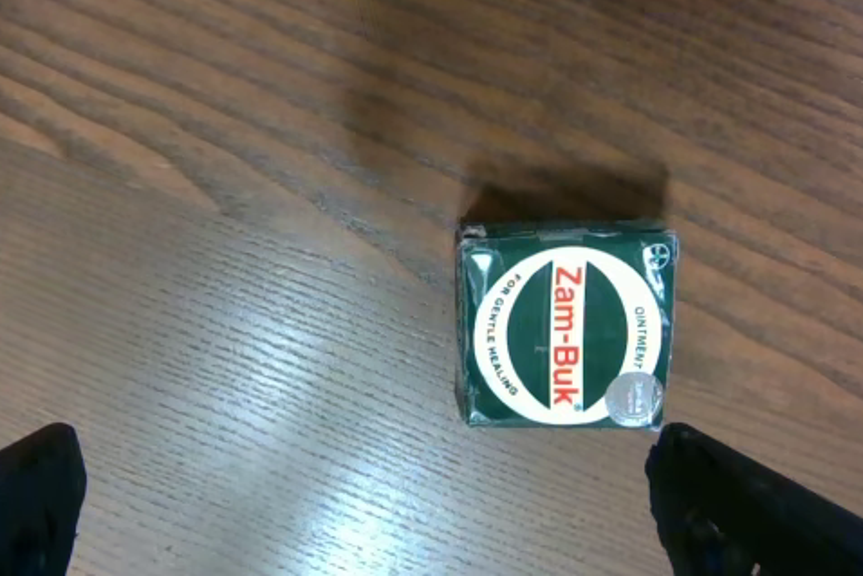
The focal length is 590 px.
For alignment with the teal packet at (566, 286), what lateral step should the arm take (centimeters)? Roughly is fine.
I'd say 6 centimeters to the right.
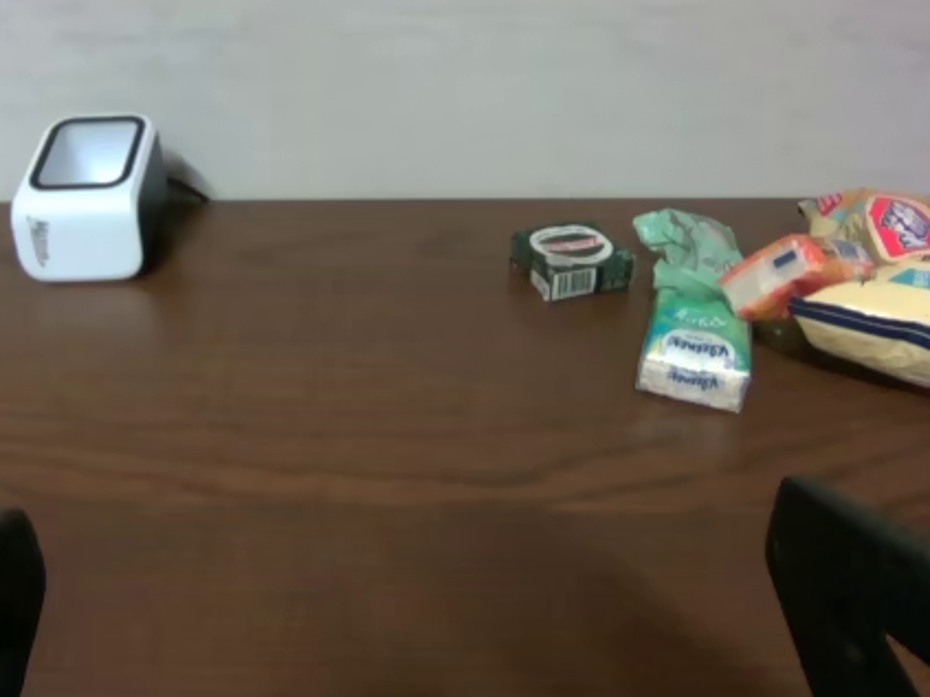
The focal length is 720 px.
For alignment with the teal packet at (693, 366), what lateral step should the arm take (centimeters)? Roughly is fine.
I'd say 16 centimeters to the right.
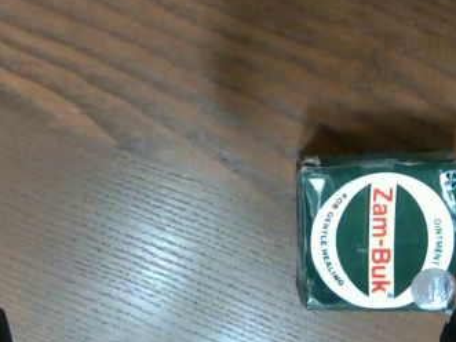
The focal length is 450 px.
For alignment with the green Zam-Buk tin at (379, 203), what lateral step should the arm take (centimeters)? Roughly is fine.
I'd say 6 centimeters to the right.
